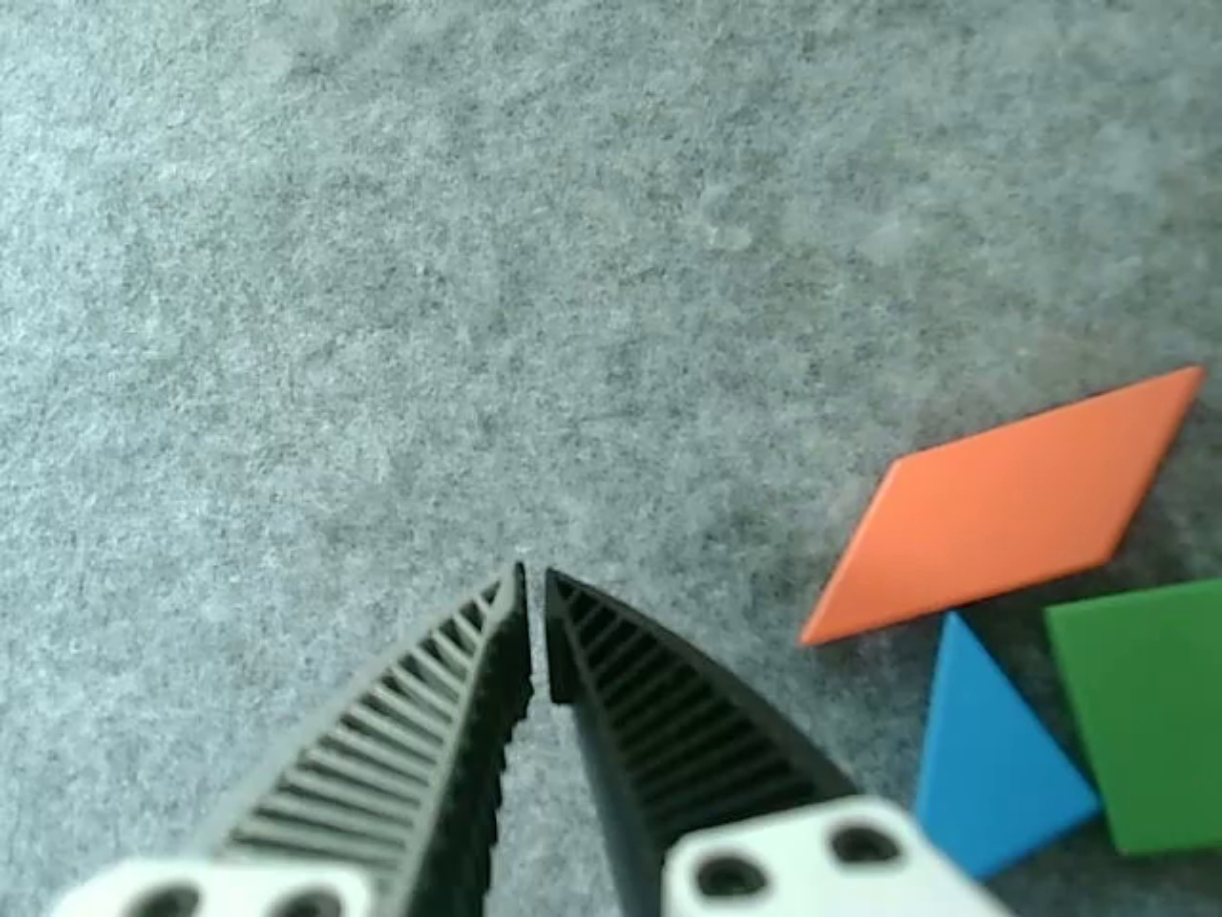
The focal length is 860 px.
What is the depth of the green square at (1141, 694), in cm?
11.8
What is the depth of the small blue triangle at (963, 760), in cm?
12.3
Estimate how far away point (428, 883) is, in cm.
7.8
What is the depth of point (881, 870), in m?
0.071
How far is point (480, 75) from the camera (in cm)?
20.0
